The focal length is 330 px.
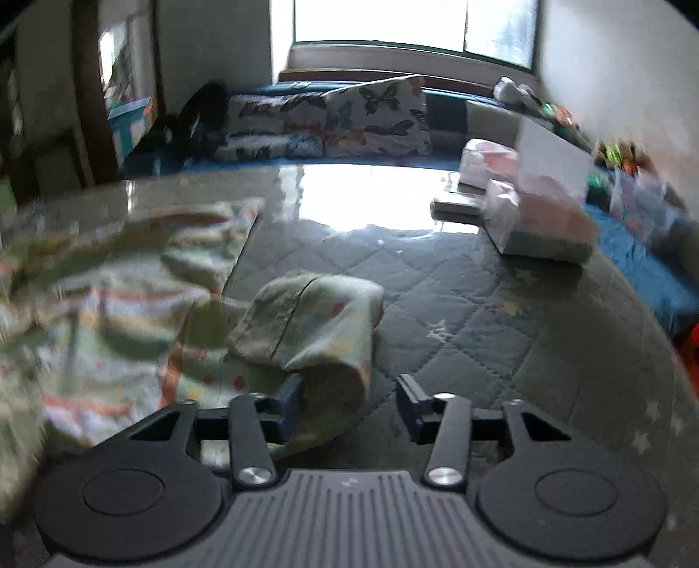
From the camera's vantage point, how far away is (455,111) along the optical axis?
162.9 cm

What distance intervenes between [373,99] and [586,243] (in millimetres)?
1646

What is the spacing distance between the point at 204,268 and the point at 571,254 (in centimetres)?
38.2

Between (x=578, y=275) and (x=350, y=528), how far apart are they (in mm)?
369

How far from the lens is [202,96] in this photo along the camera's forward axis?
148.0 cm

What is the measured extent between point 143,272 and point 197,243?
6.6 centimetres

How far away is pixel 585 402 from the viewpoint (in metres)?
0.182

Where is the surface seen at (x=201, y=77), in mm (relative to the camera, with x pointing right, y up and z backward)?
(-944, 1455, -1566)

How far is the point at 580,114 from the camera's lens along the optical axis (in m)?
1.575

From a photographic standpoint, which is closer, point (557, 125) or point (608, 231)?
point (608, 231)

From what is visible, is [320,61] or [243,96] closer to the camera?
[243,96]

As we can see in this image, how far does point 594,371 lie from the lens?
0.663 ft

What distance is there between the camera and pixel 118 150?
236.3cm

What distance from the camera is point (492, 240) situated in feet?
1.111

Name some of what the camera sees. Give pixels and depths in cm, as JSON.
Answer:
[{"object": "garment", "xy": [109, 284], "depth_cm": 27.0}]

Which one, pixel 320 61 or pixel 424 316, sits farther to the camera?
pixel 320 61

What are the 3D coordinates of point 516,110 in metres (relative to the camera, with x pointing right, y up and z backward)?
(1.055, 1.209, -1.575)

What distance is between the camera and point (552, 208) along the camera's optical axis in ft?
0.924
